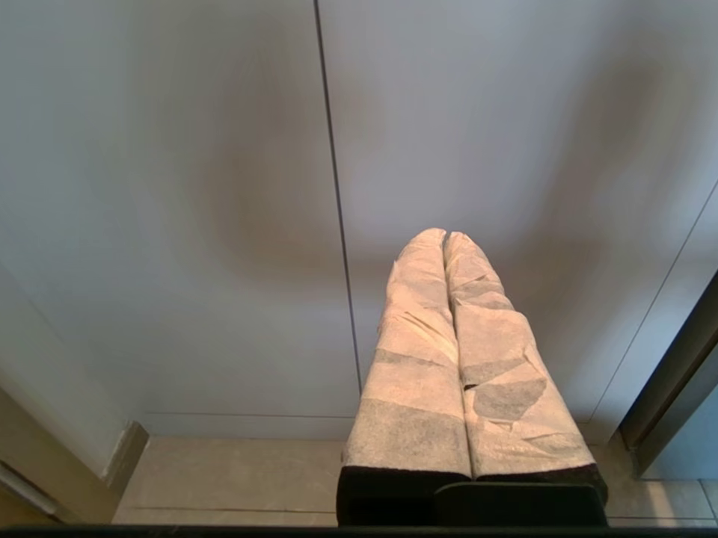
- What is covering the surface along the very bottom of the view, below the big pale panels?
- Beige floor tiles
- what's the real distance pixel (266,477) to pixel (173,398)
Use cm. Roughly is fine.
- 25 centimetres
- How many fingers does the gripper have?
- Two
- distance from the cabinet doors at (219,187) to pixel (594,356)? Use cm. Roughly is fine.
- 67 centimetres
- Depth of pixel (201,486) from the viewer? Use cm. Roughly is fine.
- 103 centimetres
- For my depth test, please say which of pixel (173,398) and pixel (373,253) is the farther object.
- Pixel (173,398)
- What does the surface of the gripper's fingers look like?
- They are wrapped in overlapping, wrinkled strips of whitish tape with rough, uneven edges.
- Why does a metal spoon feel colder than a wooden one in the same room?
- Metal conducts heat away from your hand faster than wood does.
